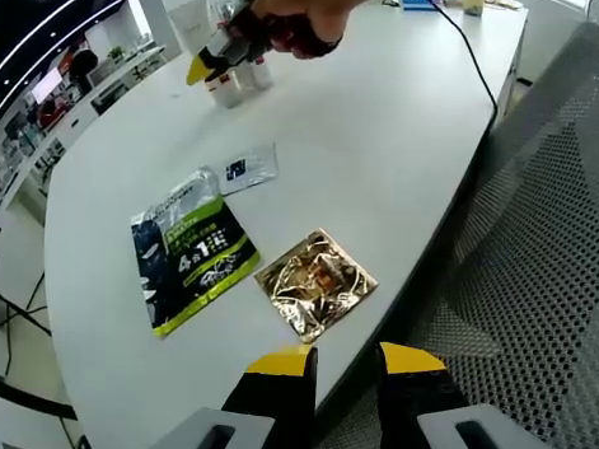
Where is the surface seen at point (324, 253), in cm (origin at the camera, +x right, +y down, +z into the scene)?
(1.8, 2.1, 19.0)

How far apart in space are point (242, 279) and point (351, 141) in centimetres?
16.6

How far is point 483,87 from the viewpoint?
271 mm

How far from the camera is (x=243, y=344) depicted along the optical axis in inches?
6.56

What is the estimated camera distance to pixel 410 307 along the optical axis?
167mm

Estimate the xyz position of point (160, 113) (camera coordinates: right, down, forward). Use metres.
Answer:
(-0.296, -0.224, 0.472)

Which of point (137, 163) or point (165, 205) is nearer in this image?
point (165, 205)

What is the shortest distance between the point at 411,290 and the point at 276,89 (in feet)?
1.123

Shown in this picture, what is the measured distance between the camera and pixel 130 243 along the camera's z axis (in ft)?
0.848

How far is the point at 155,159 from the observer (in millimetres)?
350

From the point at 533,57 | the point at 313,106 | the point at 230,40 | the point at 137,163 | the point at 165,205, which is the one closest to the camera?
the point at 230,40

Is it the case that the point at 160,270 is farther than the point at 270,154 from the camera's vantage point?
No

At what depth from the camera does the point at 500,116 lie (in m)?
0.244

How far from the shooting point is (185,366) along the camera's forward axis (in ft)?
0.542

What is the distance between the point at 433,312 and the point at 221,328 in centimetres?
14.7

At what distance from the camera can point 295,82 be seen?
37.6cm

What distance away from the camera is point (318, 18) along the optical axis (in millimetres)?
193

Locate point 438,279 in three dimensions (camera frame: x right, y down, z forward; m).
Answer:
(0.099, 0.040, 0.173)

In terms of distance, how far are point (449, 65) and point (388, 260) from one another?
36.0 centimetres

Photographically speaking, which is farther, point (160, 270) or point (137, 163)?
point (137, 163)

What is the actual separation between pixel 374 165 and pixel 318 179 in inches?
2.02

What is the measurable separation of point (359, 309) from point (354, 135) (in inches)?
6.96

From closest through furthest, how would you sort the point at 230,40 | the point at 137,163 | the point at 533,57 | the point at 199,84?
the point at 230,40 → the point at 137,163 → the point at 199,84 → the point at 533,57
